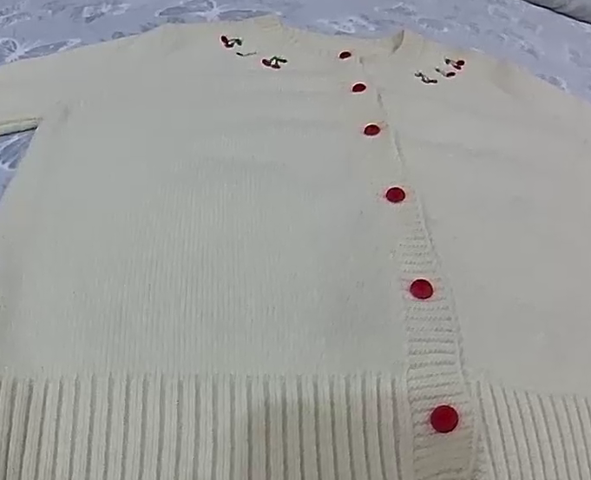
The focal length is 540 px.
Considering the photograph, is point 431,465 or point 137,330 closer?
point 431,465

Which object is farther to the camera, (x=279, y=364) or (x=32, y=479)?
(x=279, y=364)

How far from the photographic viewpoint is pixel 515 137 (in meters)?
0.47

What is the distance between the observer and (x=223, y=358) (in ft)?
0.79

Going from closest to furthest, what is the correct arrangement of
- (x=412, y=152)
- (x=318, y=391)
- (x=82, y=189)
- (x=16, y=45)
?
(x=318, y=391) < (x=82, y=189) < (x=412, y=152) < (x=16, y=45)

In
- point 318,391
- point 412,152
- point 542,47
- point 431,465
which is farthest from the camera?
point 542,47

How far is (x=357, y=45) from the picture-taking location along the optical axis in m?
0.58

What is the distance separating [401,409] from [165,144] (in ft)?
0.81

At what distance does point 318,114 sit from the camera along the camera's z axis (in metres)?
0.43

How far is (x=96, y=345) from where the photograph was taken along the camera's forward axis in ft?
0.78

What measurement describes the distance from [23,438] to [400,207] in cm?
25.3

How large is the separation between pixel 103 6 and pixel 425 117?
19.30 inches

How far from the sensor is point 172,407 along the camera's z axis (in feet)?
0.71

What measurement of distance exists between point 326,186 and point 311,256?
0.223 ft

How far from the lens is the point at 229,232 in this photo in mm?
305

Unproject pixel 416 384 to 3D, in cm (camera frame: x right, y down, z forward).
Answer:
(5.8, 6.3, 23.7)

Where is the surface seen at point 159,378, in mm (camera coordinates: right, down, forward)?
(-60, 61, 227)

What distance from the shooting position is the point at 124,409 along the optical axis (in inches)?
8.39

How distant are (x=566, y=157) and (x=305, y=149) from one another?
0.852ft

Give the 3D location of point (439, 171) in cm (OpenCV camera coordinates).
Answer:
(10.6, -5.2, 38.0)

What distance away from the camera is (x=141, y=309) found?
0.842 feet

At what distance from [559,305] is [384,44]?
40.8cm

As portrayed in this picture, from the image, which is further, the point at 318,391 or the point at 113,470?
the point at 318,391
